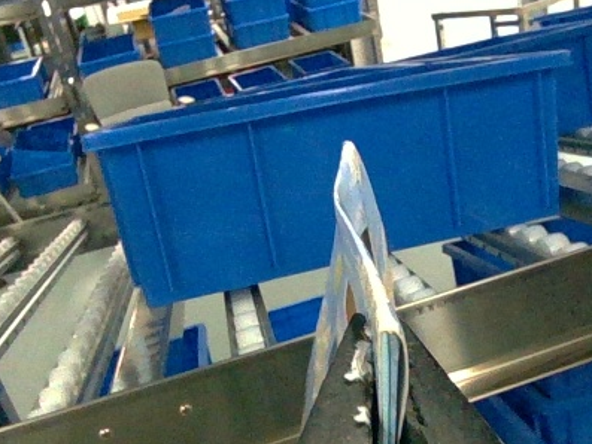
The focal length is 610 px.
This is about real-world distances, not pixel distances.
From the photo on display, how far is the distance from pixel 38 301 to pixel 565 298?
735mm

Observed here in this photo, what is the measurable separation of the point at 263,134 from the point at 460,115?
197 millimetres

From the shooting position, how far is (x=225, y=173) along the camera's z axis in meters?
0.57

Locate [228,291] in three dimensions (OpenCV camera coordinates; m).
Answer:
(-0.068, 0.069, 0.616)

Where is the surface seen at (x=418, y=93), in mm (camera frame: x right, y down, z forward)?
(118, -126, 574)

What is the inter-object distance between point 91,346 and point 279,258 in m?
0.20

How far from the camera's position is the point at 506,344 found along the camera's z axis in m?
0.49

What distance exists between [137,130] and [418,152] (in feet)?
0.88

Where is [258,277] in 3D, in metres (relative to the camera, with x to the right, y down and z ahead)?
(-0.037, 0.055, 0.608)

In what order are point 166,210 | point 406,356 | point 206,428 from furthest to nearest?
point 166,210
point 206,428
point 406,356

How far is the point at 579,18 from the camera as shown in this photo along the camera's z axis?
1.20m

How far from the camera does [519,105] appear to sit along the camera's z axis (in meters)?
0.59

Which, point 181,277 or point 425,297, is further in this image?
point 181,277

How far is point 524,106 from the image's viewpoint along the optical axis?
0.59 m

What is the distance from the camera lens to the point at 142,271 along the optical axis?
1.952ft

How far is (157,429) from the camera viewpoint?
1.521 ft

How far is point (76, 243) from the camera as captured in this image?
1173mm

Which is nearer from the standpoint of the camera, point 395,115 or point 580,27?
point 395,115

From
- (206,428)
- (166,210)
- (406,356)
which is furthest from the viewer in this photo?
(166,210)

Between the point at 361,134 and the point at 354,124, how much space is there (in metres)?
0.01

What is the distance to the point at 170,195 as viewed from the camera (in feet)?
1.88

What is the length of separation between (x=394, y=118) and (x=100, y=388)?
1.215 ft

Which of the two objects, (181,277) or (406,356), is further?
(181,277)
